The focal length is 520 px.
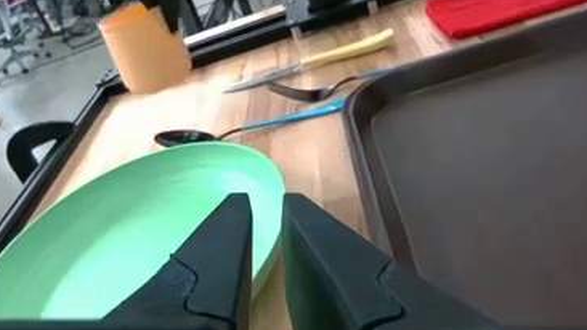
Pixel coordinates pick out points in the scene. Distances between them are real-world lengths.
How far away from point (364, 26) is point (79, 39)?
503.2cm

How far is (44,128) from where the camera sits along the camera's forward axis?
0.65 metres

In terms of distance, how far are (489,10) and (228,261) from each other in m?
0.58

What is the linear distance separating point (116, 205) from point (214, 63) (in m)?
0.36

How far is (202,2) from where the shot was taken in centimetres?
198.0

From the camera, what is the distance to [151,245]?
42.2 cm

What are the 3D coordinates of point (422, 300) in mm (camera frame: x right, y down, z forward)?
(15, 16, 67)

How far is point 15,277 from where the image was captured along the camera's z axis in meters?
0.40

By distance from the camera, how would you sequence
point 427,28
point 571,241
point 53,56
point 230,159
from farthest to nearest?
point 53,56 → point 427,28 → point 230,159 → point 571,241

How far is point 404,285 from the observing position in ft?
0.23

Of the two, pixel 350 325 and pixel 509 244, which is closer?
pixel 350 325

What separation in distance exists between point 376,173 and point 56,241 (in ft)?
0.92

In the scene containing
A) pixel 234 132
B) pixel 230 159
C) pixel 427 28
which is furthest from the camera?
pixel 427 28

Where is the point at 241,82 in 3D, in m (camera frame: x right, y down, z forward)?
(-0.069, -0.107, 0.664)

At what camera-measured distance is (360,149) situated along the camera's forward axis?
1.344ft

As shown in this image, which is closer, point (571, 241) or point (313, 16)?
point (571, 241)

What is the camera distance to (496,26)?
55.6 centimetres

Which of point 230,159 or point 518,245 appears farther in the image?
point 230,159

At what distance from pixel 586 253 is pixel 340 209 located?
15.5 cm

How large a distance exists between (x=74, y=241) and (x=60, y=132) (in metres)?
0.27

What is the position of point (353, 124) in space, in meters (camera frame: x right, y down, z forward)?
(0.049, -0.035, 0.446)

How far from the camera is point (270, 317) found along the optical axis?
331mm

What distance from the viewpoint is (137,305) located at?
6.2 centimetres
